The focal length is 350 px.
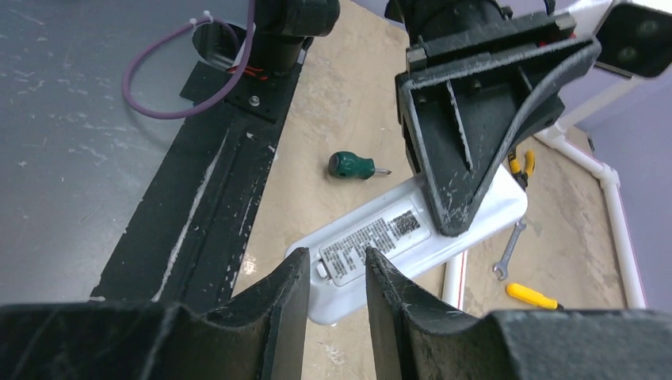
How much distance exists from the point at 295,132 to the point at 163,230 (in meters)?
0.202

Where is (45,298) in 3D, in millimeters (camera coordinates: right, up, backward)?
(-235, -82, -269)

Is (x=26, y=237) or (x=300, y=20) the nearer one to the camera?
(x=26, y=237)

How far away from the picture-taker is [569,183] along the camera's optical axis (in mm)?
696

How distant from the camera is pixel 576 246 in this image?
0.607m

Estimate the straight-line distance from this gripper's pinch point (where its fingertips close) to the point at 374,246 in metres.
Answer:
0.036

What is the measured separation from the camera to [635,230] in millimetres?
697

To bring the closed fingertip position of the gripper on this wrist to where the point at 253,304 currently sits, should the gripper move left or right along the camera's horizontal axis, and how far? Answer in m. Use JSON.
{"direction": "left", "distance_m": 0.019}

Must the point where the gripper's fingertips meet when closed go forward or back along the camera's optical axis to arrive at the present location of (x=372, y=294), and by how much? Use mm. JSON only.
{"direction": "back", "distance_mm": 32}

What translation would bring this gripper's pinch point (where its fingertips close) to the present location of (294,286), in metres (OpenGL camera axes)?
(-0.012, 0.000, 0.051)

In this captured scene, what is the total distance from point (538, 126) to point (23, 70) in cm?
46.6

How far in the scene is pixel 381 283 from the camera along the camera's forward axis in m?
0.098

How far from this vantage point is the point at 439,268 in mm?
447

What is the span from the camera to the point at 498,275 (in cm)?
49.0

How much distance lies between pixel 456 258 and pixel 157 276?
34.1 centimetres

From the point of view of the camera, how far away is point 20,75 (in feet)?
1.103

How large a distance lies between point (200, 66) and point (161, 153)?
0.457 ft

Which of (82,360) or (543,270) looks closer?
(82,360)

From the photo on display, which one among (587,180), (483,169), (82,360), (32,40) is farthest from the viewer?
(587,180)

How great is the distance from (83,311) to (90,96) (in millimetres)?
418

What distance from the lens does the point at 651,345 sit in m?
0.031

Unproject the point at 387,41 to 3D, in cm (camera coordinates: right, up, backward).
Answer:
(8.5, 28.7, -64.1)

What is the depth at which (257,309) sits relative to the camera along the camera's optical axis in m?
0.077

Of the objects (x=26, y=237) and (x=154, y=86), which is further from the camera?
(x=154, y=86)

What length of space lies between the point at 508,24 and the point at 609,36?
6.3 centimetres

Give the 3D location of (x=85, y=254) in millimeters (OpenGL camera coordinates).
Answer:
(-221, -52, -293)

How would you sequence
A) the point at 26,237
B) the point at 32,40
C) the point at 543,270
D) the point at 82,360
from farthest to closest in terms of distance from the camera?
1. the point at 543,270
2. the point at 32,40
3. the point at 26,237
4. the point at 82,360
